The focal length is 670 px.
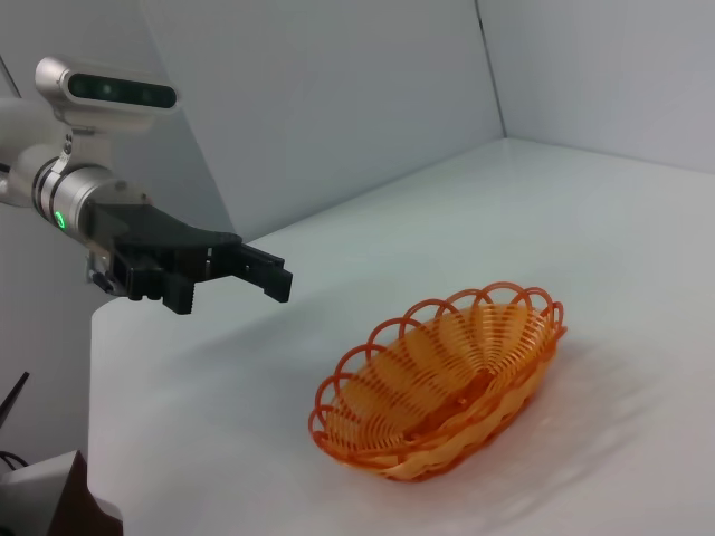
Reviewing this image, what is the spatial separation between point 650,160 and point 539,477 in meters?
0.446

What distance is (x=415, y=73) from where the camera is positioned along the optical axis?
877 millimetres

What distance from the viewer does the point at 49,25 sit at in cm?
105.4

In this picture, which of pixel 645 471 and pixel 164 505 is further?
pixel 164 505

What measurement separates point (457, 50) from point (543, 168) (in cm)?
21.4

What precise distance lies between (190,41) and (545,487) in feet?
2.157

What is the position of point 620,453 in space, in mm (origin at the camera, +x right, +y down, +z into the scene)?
(132, 95, 351)

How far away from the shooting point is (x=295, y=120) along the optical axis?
85.9 cm

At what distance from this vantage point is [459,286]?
0.577 m

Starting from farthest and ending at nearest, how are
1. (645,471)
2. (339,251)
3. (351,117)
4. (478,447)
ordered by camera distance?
(351,117), (339,251), (478,447), (645,471)

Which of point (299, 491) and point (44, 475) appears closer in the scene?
point (299, 491)

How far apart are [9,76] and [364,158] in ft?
1.959

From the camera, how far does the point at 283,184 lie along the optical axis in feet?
2.902

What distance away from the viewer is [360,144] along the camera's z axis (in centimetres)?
89.1

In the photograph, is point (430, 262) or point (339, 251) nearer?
point (430, 262)

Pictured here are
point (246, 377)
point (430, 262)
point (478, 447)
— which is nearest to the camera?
point (478, 447)

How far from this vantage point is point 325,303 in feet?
2.078

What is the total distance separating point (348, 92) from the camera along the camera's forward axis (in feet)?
2.832

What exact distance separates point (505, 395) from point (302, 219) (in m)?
0.585

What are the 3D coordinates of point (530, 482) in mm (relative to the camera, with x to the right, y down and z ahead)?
(86, 111, 353)

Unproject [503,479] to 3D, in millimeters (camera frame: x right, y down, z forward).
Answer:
(73, 112, 361)

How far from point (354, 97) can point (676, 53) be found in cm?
39.4

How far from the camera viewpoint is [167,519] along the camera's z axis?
421 millimetres
